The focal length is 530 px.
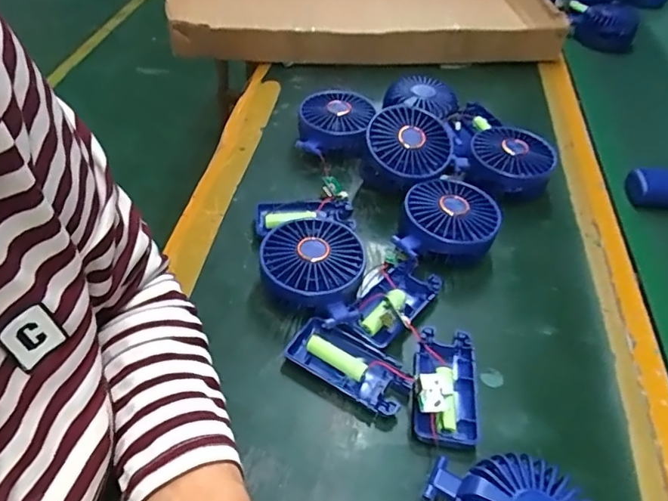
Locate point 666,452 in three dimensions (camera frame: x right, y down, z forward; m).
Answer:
(0.232, 0.141, 0.377)

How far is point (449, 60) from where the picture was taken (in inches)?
29.11

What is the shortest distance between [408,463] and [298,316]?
0.142 meters

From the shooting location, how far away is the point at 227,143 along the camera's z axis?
600 mm

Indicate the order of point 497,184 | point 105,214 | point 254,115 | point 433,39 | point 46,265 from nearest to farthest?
point 46,265
point 105,214
point 497,184
point 254,115
point 433,39

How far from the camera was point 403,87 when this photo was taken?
24.87 inches

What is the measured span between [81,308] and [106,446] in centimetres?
7.1

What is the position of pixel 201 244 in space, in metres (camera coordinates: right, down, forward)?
(-0.126, -0.006, 0.496)

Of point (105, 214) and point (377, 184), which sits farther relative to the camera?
point (377, 184)

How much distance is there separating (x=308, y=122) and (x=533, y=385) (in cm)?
34.8

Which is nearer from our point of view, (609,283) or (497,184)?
(609,283)

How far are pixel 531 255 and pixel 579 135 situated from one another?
232mm

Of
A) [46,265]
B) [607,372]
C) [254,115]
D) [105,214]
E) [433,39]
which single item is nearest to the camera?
[46,265]

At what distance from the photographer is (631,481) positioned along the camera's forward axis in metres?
0.361

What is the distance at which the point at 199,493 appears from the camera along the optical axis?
0.255 m

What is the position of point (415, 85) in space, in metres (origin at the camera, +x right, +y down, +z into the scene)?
(0.096, -0.195, 0.634)

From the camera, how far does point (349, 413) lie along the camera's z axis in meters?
0.386

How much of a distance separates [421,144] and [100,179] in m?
0.319

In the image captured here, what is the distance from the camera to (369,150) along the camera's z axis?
52.3cm

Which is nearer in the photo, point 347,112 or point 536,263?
point 536,263

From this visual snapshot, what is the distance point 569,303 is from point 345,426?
232 mm

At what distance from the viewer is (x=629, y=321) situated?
458mm

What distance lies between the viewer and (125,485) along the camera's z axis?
29.0 cm
